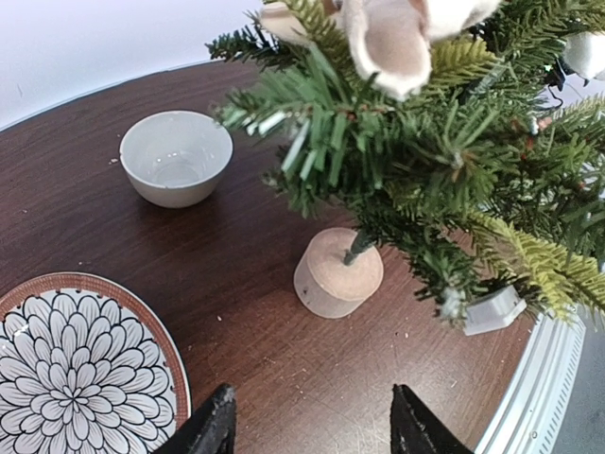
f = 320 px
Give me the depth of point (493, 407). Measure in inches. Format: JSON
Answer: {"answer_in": 11.7}
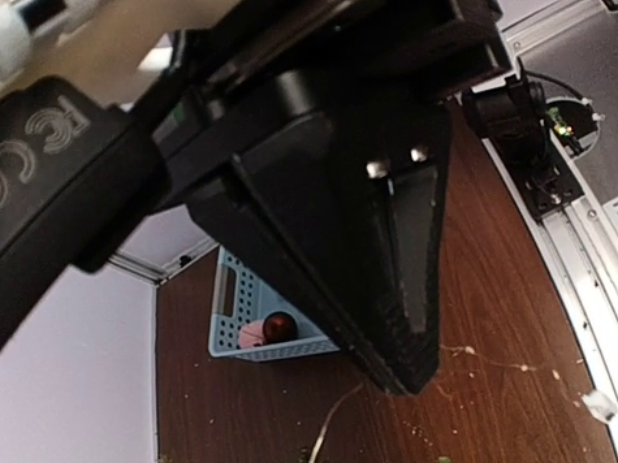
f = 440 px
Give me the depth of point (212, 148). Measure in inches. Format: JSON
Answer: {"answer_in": 3.5}
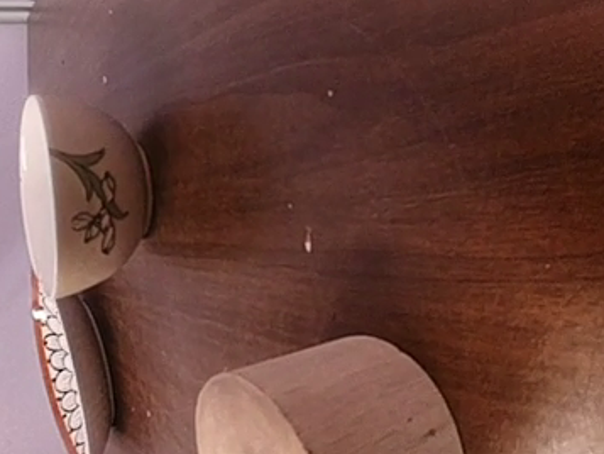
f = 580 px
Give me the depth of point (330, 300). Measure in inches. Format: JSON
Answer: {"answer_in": 7.6}
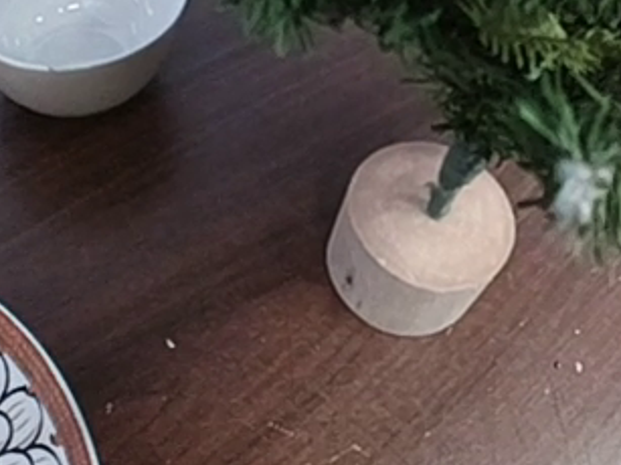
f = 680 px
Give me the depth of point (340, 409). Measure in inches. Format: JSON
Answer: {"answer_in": 11.3}
